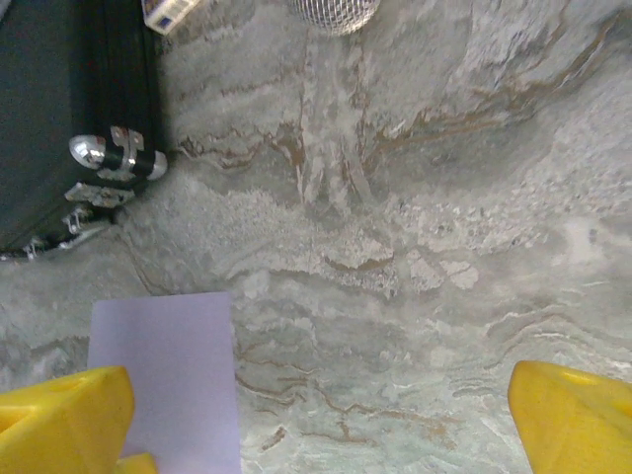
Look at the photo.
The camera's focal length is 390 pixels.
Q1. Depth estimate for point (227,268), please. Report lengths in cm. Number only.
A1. 25.7

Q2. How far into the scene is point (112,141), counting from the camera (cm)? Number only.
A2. 24.9

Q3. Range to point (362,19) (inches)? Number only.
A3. 7.2

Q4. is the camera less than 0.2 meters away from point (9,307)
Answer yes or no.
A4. No

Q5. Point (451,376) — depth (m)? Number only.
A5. 0.169

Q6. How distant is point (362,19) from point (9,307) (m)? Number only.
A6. 0.570

